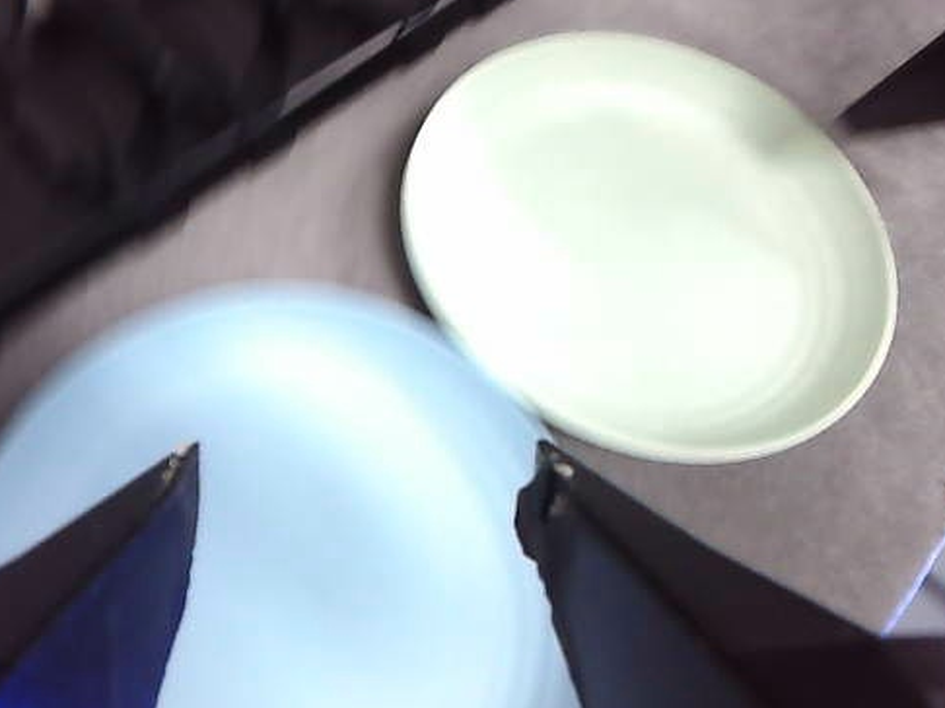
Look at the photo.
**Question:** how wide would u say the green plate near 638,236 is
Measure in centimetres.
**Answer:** 20.2 cm

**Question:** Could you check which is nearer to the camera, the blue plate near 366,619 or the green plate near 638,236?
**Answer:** the blue plate

